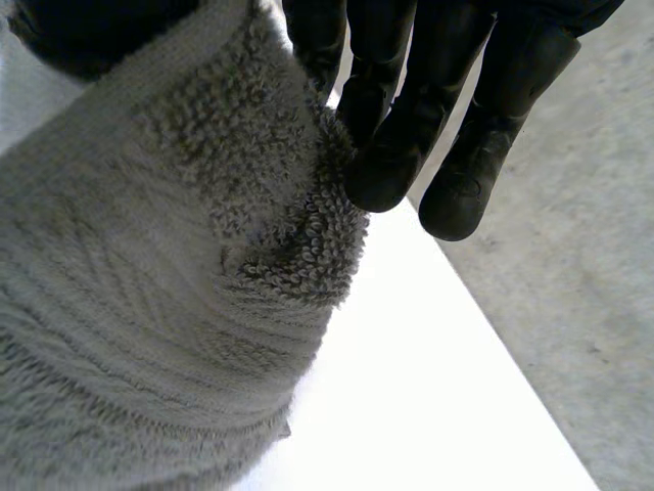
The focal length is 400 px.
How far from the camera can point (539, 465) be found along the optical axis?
0.509 metres

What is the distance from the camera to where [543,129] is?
57.8 cm

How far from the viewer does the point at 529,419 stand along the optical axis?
22.01 inches

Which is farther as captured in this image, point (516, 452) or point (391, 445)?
point (516, 452)

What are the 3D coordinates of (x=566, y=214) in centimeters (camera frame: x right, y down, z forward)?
(34.6, -4.0, 56.9)

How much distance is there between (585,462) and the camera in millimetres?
583

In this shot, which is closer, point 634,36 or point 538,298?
point 634,36

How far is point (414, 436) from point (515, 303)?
324 mm

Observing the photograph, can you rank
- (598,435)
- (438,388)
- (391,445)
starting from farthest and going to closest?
(598,435) → (438,388) → (391,445)

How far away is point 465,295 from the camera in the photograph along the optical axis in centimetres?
65.5

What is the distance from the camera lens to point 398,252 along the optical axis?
603 millimetres

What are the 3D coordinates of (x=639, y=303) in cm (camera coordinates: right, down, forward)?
(41.5, 8.0, 52.4)

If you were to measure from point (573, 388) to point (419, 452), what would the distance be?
1.095ft

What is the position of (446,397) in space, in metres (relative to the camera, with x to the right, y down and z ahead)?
(0.143, 0.181, 0.467)

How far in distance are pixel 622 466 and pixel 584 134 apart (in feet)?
1.515

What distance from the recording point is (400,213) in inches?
26.76

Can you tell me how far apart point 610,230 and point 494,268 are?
6.53 inches

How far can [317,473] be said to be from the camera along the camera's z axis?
0.309 metres

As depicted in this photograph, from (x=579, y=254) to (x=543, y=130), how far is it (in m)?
0.184

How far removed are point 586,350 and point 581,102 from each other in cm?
34.6

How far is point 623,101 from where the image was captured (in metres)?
0.514

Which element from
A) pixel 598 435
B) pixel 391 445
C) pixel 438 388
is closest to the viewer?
pixel 391 445

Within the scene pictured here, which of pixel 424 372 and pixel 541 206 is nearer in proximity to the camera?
pixel 424 372
